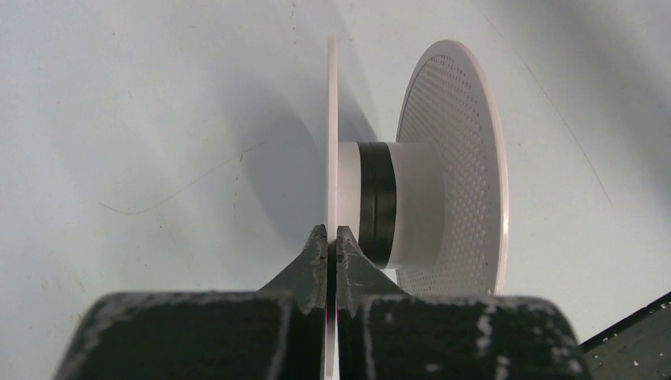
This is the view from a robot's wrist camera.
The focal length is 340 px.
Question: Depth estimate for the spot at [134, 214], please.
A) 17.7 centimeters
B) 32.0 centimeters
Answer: B) 32.0 centimeters

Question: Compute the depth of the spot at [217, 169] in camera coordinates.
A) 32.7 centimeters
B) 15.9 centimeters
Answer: A) 32.7 centimeters

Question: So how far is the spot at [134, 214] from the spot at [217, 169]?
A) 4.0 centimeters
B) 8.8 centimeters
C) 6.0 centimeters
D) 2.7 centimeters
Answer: B) 8.8 centimeters

